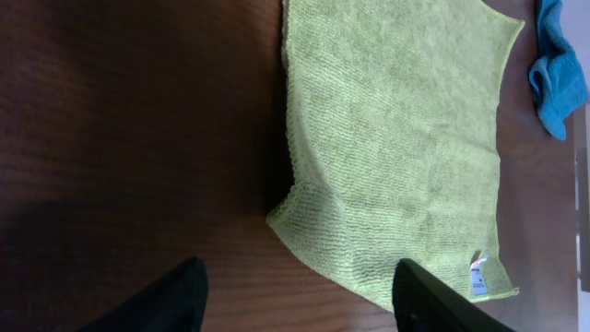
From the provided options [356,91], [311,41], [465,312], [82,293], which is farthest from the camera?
[356,91]

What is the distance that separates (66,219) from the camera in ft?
0.29

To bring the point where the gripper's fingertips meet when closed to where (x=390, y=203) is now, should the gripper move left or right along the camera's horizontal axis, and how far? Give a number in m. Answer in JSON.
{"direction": "right", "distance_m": 0.060}

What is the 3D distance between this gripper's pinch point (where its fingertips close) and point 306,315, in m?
0.07

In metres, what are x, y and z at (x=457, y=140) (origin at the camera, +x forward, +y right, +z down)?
(0.258, 0.139, -0.022)

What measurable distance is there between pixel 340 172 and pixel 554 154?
628mm

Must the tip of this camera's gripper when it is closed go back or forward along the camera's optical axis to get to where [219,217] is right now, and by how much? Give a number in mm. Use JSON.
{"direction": "forward", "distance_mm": 25}

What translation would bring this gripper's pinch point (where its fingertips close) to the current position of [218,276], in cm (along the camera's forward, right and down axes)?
(2.4, -3.0, 1.0)

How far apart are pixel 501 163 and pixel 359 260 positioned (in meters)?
0.30

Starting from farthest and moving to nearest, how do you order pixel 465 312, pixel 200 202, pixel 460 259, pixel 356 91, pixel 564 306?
pixel 564 306 > pixel 460 259 > pixel 356 91 > pixel 200 202 > pixel 465 312

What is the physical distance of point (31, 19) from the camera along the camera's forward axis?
85 mm

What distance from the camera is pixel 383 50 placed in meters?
0.19

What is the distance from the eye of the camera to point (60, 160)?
0.09 m

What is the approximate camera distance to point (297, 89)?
5.40 inches

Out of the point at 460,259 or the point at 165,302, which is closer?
the point at 165,302

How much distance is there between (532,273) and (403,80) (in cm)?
41.8

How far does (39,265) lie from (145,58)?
7.1 cm

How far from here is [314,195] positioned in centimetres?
12.8

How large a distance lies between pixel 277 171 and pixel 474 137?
237 mm

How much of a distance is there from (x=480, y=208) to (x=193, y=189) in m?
0.28

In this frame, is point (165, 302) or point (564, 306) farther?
point (564, 306)

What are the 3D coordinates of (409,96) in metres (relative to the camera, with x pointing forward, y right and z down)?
(0.210, 0.079, -0.049)

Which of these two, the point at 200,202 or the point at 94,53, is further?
the point at 200,202

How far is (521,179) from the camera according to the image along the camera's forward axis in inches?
16.21

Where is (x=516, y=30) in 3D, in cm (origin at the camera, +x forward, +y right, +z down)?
(32.5, 24.1, -14.9)

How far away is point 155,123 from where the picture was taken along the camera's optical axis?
0.346 feet

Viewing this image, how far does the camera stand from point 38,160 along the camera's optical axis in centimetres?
8.5
